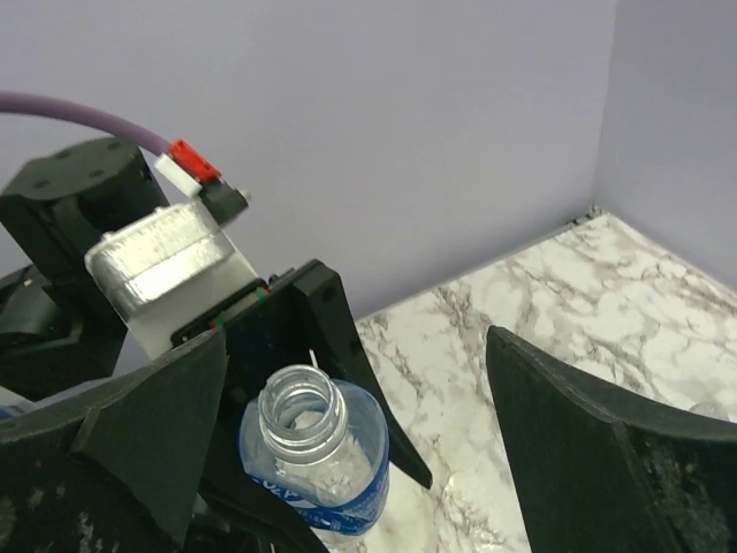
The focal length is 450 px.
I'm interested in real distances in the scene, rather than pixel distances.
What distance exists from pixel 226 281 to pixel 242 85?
405 mm

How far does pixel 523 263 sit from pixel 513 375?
0.721m

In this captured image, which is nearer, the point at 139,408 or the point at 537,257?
the point at 139,408

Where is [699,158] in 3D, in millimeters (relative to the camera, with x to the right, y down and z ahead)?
(471, -174, 641)

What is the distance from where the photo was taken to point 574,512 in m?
0.082

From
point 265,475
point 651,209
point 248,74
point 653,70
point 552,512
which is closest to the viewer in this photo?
point 552,512

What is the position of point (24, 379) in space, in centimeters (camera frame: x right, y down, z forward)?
(-20.3, 5.8, 26.0)

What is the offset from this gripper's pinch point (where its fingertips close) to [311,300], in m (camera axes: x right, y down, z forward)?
(-0.022, -0.010, 0.055)

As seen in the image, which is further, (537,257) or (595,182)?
(595,182)

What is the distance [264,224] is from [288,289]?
45.5 centimetres

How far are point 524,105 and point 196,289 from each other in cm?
65.1

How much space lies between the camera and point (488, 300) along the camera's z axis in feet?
2.479

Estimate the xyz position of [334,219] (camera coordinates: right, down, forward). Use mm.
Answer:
(-57, -91, 683)

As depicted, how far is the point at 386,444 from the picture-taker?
0.193 meters

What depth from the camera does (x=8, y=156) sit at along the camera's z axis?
481mm

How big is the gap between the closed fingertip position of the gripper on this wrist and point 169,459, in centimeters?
6.4

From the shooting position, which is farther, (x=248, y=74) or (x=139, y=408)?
(x=248, y=74)

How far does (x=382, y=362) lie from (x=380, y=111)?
37.3 centimetres

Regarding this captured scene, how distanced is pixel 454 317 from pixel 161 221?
2.073ft

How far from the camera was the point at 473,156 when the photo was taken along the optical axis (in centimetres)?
71.0

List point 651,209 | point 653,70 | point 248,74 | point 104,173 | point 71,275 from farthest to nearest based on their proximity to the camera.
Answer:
point 651,209 → point 653,70 → point 248,74 → point 71,275 → point 104,173

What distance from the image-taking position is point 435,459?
588 mm

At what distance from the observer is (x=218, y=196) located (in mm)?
170

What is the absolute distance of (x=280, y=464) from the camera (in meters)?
0.175

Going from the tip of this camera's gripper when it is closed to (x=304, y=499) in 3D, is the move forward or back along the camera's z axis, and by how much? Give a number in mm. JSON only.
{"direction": "forward", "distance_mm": 35}

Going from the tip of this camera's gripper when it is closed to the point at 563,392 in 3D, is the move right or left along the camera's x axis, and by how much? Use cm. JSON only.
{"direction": "right", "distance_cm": 4.3}

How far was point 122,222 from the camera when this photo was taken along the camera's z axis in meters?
0.220
